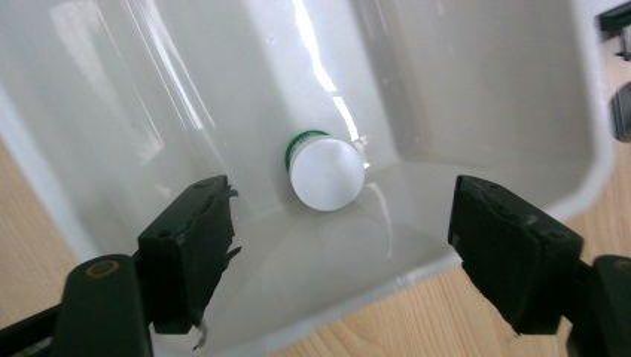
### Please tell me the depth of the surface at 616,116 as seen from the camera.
249 mm

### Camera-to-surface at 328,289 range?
124 mm

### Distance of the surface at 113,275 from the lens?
61 mm

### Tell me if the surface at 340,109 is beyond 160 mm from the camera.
yes

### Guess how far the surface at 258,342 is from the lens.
110 mm

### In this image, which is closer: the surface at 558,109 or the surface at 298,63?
the surface at 558,109

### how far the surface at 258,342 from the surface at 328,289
31 mm

